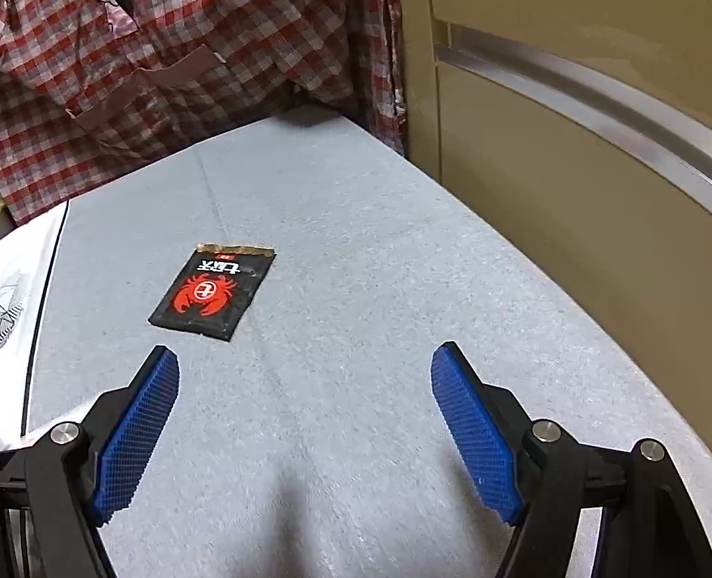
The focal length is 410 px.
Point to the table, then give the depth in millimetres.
(370,477), 193mm
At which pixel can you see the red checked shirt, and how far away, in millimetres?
(172,15), 373mm
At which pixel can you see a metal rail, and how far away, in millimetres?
(635,147), 177mm
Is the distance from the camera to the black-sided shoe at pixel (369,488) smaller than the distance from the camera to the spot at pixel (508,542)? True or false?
I can't see the black-sided shoe here.
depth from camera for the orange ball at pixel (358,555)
I don't see the orange ball anywhere in the frame.
